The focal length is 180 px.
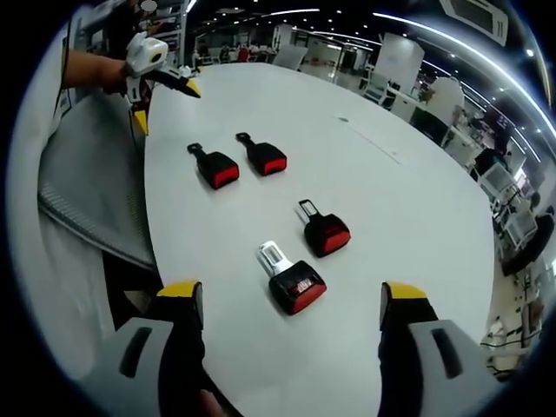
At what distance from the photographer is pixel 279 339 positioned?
160mm

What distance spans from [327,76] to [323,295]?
16.543 feet

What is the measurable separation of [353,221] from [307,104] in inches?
21.58

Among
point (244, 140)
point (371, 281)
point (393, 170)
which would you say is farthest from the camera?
point (393, 170)

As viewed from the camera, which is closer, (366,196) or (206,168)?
(206,168)

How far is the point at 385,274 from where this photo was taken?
8.97 inches

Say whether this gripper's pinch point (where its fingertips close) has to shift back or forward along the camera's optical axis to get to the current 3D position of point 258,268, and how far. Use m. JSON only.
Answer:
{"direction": "forward", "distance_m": 0.086}

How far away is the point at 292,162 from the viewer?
14.12 inches

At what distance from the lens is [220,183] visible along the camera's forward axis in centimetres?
27.5

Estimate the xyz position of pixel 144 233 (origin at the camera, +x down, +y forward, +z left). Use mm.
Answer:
(35, 214, 203)

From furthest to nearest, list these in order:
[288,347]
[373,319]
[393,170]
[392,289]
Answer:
[393,170] → [373,319] → [288,347] → [392,289]

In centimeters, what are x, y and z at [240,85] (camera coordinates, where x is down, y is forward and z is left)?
(-58.5, 71.4, 20.3)

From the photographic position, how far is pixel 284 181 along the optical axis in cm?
32.0

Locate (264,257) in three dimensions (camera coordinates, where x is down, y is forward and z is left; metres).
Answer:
(0.058, 0.220, 0.023)

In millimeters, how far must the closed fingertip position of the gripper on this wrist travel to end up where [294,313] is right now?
71

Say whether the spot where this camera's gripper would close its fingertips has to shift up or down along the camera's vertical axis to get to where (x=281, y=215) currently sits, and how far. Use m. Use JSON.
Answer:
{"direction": "up", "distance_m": 0.054}

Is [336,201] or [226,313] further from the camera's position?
[336,201]

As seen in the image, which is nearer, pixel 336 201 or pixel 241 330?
pixel 241 330

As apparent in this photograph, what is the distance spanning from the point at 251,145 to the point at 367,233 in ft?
0.838

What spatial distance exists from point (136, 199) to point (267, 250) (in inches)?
9.66

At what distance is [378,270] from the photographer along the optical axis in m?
0.230

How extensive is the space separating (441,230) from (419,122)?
2702 mm

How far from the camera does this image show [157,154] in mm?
321

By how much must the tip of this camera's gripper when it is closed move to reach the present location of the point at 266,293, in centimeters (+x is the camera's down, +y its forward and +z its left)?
(3.2, 6.7, 2.3)

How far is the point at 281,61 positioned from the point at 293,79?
69.0 cm

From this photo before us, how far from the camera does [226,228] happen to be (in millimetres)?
239

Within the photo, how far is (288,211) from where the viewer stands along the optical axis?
0.276 m
